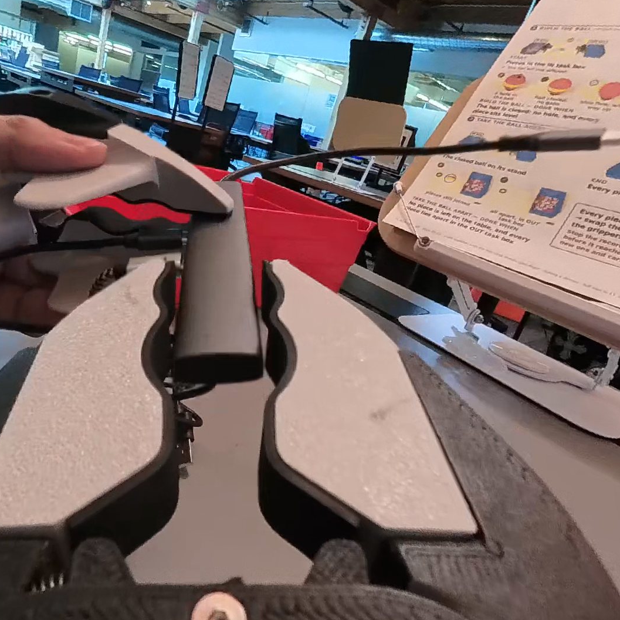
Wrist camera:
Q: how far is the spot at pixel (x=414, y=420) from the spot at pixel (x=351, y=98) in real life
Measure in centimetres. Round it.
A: 227 cm.
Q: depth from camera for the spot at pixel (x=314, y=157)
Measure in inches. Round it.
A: 11 in.
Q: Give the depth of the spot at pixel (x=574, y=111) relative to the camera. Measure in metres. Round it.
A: 0.50 m.
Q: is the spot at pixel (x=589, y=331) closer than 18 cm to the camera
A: No.
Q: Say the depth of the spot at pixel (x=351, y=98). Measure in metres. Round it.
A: 2.14 m.
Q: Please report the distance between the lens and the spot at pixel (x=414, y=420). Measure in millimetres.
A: 84 mm.
